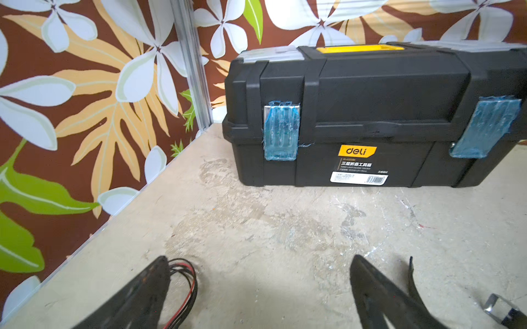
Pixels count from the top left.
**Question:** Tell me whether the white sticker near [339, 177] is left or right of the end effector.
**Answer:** right

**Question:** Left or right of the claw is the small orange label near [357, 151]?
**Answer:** right

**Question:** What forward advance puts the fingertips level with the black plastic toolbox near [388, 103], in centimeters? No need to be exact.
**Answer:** 17 centimeters

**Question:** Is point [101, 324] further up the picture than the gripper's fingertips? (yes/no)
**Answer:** no

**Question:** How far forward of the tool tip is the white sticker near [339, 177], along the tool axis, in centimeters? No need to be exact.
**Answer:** 19 centimeters

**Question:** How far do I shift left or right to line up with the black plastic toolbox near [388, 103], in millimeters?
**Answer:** 157 millimeters right

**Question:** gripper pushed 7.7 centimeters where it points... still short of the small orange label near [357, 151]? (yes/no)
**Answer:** yes

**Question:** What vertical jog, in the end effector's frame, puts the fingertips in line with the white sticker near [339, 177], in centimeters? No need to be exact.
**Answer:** 7 centimeters down

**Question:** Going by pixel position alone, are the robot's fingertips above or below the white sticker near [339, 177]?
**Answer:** below

